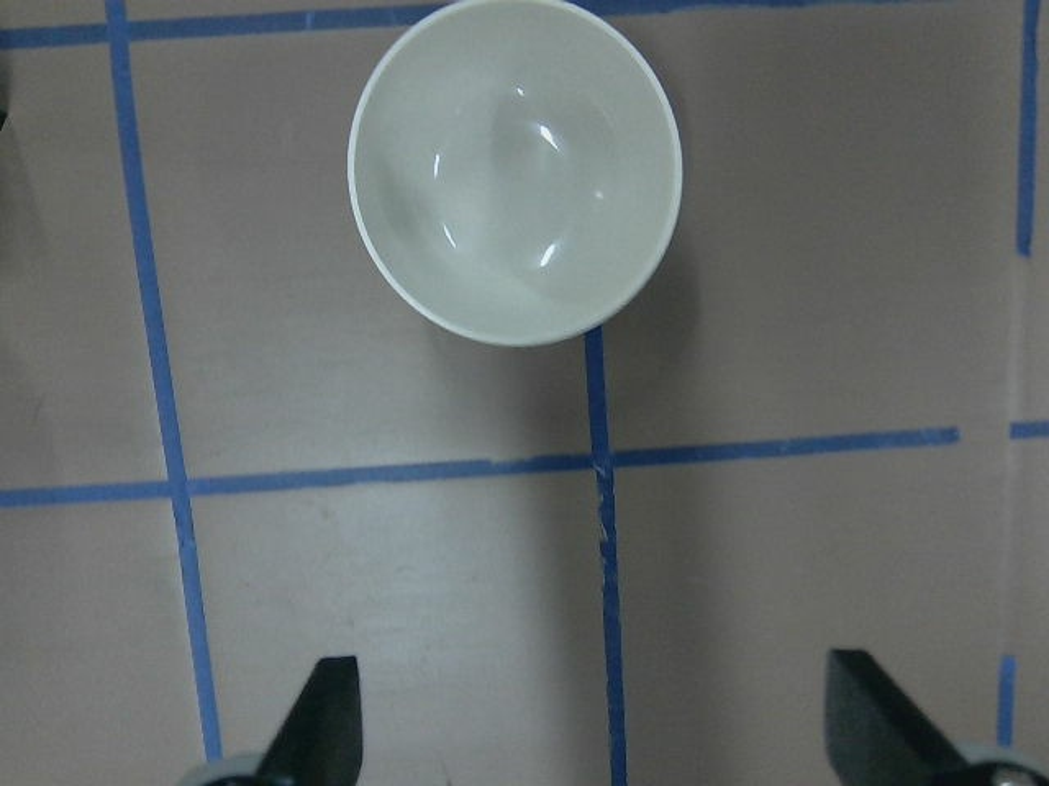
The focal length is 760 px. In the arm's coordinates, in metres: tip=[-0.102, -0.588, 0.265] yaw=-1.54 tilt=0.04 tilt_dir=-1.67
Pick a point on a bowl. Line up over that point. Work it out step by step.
Bowl: pixel (515, 154)
Spot straight below the gripper: (535, 441)
Error right in the picture ≈ -0.007 m
Error up in the picture ≈ 0.156 m
Picture right, in the arm's axes = (cos(yaw), sin(yaw)) = (cos(-1.54), sin(-1.54)) = (0.031, -1.000)
Picture up, in the arm's axes = (-sin(yaw), cos(yaw)) = (1.000, 0.031)
Move = error right * picture right + error up * picture up = -0.007 * (0.031, -1.000) + 0.156 * (1.000, 0.031) = (0.156, 0.012) m
Target = tip + move = (-0.102, -0.588) + (0.156, 0.012) = (0.054, -0.576) m
Length of the move = sqrt(0.156^2 + 0.012^2) = 0.156 m
Lined up before the move (within 0.02 m)? 0.156 >= 0.02, so no
